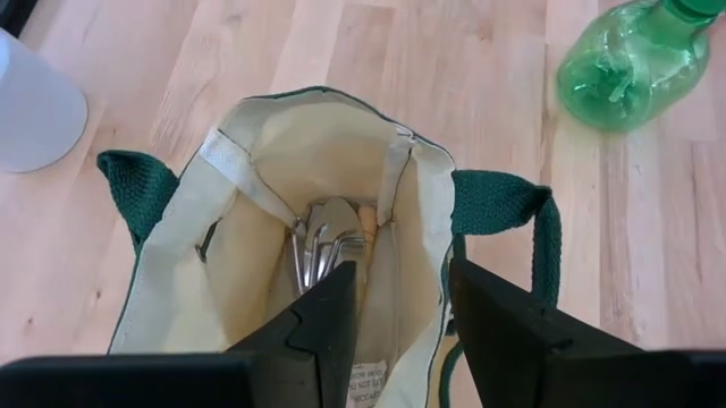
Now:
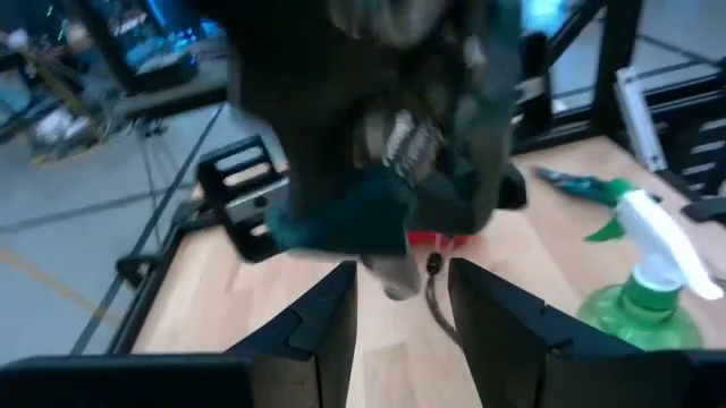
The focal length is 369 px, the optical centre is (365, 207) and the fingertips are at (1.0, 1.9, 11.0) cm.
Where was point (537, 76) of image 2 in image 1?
out of view
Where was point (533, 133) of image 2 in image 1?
out of view
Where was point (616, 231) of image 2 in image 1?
out of view
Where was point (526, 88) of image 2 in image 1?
out of view
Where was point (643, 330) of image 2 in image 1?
[660, 43]
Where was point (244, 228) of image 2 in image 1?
out of view
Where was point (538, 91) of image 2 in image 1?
out of view
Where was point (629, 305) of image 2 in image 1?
[663, 10]
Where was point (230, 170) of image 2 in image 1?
out of view
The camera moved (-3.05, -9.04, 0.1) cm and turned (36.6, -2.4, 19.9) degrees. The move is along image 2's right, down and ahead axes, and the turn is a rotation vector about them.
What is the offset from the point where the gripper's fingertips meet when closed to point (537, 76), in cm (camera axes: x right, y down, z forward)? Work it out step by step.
Same point in image 1: out of view, so can't triangulate
Depth ≈ 19.0 cm
Right of the camera = (x − centre x) × depth ÷ focal length = (537 − 365) × 19.0 ÷ 369 = 8.9 cm
Down from the camera = (y − centre y) × depth ÷ focal length = (76 − 207) × 19.0 ÷ 369 = -6.7 cm
Offset = (right, down, depth) − fingertips = (8.9, -6.7, 19.0) − (1.0, 1.9, 11.0) = (7.9, -8.6, 8.0) cm
Between the fingers? no
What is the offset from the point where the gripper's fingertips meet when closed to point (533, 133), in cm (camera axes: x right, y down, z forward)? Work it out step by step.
Same point in image 1: out of view, so can't triangulate
Depth ≈ 20.5 cm
Right of the camera = (x − centre x) × depth ÷ focal length = (533 − 365) × 20.5 ÷ 369 = 9.3 cm
Down from the camera = (y − centre y) × depth ÷ focal length = (133 − 207) × 20.5 ÷ 369 = -4.1 cm
Offset = (right, down, depth) − fingertips = (9.3, -4.1, 20.5) − (1.0, 1.9, 11.0) = (8.3, -6.0, 9.5) cm
Between the fingers? no
